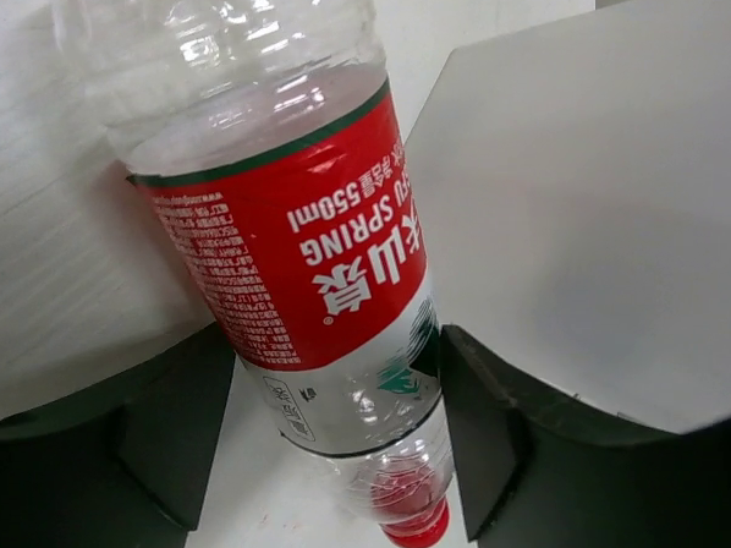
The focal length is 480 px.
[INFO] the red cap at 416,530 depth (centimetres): 18.9
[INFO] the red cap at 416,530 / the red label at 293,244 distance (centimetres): 14.9
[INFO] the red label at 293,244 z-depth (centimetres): 9.2
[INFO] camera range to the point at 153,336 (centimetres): 13.4
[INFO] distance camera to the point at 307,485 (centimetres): 20.0
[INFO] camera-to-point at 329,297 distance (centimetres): 10.0
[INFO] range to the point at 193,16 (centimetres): 8.2
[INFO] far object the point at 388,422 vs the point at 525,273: point at 525,273
